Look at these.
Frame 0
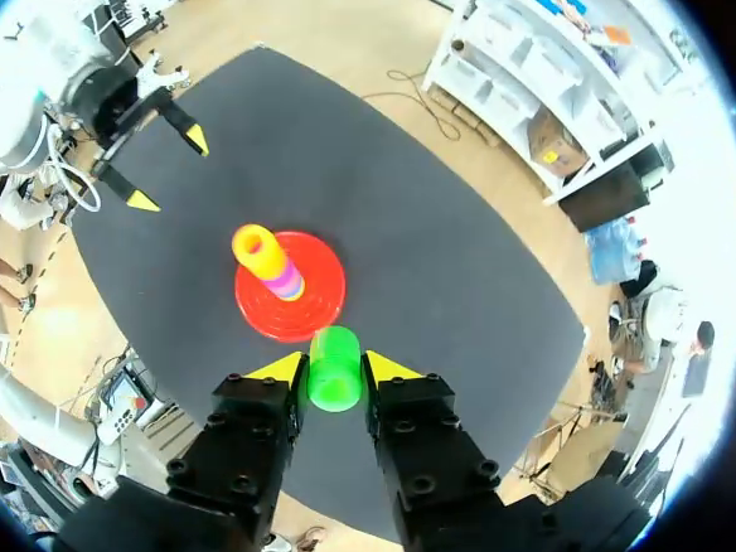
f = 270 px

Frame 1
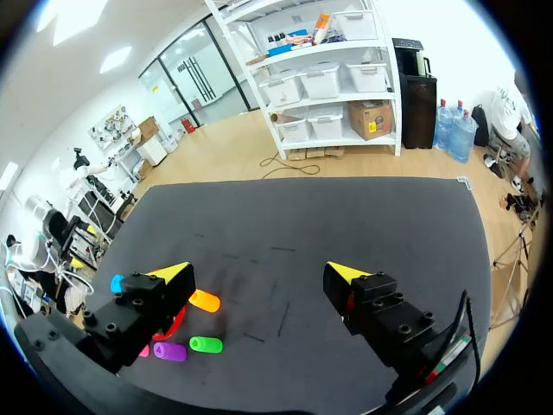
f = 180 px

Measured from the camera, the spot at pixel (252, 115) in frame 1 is 3.13 meters away.
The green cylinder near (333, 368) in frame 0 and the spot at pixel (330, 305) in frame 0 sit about 0.30 meters from each other.
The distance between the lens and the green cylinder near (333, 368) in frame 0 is 0.10 meters.
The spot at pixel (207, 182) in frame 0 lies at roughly 0.40 meters from the camera.
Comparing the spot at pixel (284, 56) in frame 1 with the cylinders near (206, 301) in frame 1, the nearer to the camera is the cylinders near (206, 301) in frame 1.
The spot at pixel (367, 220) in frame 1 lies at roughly 0.29 meters from the camera.
